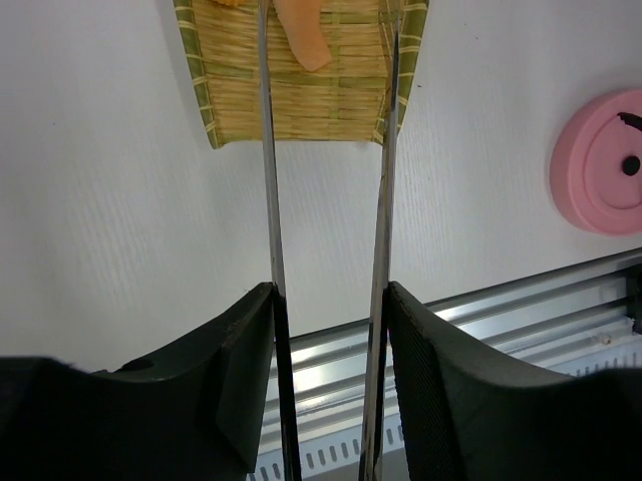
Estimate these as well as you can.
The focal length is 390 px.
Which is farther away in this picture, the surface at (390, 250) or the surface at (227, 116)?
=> The surface at (390, 250)
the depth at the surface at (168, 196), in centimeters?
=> 28.7cm
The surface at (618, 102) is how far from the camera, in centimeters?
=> 31.1cm
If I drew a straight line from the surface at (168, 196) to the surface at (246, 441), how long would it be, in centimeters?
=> 22.6cm
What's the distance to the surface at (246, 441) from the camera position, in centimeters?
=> 10.1cm
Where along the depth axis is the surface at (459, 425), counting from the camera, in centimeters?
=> 6.5cm
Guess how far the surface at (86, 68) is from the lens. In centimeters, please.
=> 25.9cm
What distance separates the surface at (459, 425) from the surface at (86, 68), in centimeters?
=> 30.4cm
